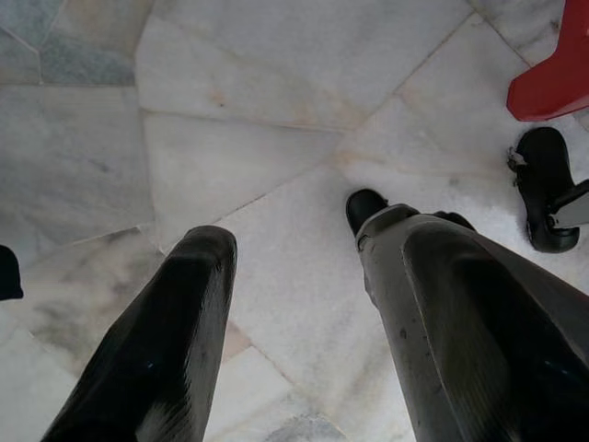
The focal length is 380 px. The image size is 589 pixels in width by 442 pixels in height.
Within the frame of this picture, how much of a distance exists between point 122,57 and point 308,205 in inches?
15.16

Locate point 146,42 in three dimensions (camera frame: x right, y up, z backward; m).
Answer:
(-0.244, 0.289, -0.596)

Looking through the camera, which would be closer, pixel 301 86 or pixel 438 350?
pixel 438 350

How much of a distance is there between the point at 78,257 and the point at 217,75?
39.7 centimetres

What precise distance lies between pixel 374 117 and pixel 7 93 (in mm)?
614

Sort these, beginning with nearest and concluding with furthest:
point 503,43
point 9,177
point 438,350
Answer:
point 438,350 < point 503,43 < point 9,177

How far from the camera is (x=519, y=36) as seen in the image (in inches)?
22.12

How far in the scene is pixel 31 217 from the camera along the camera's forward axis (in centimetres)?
65.5

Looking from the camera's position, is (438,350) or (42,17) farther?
(42,17)

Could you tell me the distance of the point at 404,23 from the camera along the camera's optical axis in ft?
1.867

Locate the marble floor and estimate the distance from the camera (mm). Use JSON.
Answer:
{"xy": [277, 110], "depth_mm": 597}

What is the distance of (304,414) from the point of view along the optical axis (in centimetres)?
66.5

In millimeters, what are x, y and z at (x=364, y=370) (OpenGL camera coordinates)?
(112, -251, -641)

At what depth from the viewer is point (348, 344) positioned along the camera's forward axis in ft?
2.093

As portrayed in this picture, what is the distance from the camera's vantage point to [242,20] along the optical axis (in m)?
0.581

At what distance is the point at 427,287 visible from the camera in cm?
8.7

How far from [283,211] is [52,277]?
1.429ft

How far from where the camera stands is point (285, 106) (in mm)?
595
